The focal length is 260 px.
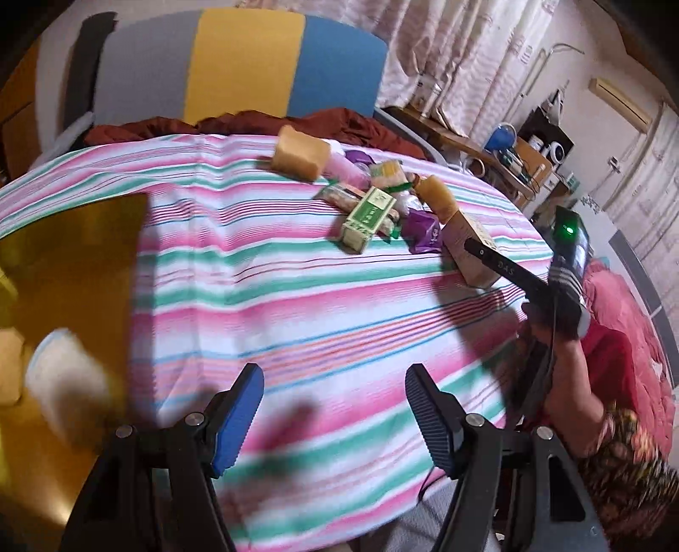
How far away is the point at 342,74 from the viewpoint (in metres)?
0.731

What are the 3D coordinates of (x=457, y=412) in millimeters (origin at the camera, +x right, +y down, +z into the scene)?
(44, 41, 79)

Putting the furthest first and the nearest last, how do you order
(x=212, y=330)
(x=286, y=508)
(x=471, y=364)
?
(x=471, y=364), (x=212, y=330), (x=286, y=508)

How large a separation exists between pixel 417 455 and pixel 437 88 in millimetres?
1457

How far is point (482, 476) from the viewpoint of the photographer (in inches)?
1.97

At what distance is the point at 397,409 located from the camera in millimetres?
182

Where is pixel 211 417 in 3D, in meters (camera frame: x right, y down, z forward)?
(-0.043, 0.042, 0.077)

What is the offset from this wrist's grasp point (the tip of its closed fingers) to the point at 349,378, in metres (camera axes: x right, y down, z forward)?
(0.012, 0.026, 0.057)

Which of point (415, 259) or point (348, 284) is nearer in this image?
point (348, 284)

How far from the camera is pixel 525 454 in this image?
5.8 centimetres

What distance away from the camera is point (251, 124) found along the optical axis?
0.390 metres

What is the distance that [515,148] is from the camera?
1544 millimetres

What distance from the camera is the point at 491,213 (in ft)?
1.708

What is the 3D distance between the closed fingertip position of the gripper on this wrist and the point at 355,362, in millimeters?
70

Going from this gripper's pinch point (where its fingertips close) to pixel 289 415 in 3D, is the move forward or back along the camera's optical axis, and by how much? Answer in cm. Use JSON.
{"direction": "forward", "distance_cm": 2.8}

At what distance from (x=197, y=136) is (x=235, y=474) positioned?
47.4 centimetres

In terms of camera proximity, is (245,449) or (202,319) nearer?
(245,449)

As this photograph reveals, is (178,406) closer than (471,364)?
Yes

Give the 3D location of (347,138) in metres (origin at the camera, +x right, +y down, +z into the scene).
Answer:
(0.034, -0.396, 0.566)

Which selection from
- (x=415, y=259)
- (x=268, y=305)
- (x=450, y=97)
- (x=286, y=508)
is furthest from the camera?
(x=450, y=97)

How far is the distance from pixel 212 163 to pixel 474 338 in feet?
1.342

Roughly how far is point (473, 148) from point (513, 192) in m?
0.995

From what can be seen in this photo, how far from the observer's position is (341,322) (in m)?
0.214

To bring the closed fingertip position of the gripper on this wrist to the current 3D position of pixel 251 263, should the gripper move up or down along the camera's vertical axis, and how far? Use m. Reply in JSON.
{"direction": "up", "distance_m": 0.064}

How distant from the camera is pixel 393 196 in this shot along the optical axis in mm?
327

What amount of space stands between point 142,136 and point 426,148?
0.817m

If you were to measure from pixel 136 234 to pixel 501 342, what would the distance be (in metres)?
0.376
